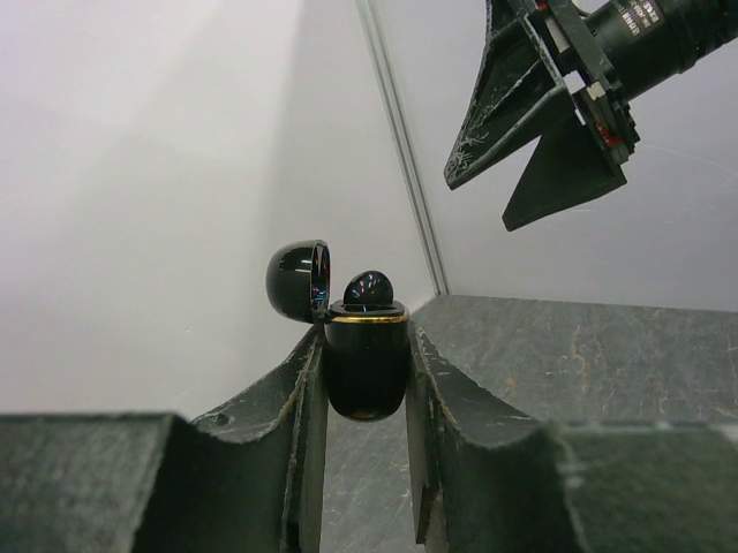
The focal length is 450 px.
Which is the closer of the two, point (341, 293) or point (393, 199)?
point (341, 293)

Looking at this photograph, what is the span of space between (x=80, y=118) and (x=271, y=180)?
11.75 inches

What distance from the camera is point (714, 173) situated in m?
0.657

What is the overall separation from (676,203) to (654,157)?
3.18 inches

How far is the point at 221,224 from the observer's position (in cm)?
74.9

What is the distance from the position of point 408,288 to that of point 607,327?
44.8cm

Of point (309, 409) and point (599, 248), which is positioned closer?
point (309, 409)

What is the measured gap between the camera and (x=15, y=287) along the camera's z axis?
0.566 metres

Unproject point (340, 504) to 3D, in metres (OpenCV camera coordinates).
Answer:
(-0.042, 0.273, 0.544)

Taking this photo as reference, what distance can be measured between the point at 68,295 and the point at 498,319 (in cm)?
70.8

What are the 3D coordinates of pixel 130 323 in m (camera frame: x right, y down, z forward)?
(-0.359, 0.065, 0.659)

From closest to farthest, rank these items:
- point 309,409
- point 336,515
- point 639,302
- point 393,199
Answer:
1. point 309,409
2. point 336,515
3. point 639,302
4. point 393,199

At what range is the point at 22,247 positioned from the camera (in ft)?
1.868

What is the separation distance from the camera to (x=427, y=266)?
3.617 feet

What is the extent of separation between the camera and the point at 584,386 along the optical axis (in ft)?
2.017

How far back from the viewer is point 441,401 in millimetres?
87

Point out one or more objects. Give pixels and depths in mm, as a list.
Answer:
- black earbud (369, 289): 139 mm
- black charging case (366, 371): 118 mm

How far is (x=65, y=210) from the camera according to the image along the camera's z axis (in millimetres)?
599
